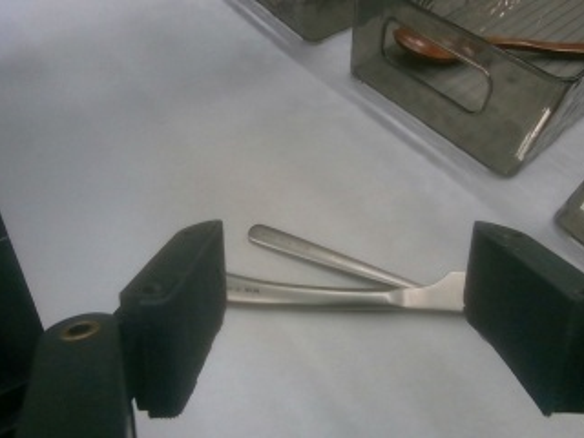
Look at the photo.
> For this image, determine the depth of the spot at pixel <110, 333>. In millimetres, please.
About 67mm.
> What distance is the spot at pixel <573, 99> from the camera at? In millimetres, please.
About 206mm.
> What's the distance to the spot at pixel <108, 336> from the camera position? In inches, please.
About 2.6in.
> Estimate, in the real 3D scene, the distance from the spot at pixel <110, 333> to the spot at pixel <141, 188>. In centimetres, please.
About 20.9cm.
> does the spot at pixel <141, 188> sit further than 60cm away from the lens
No.
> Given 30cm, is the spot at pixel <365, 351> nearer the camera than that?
Yes.
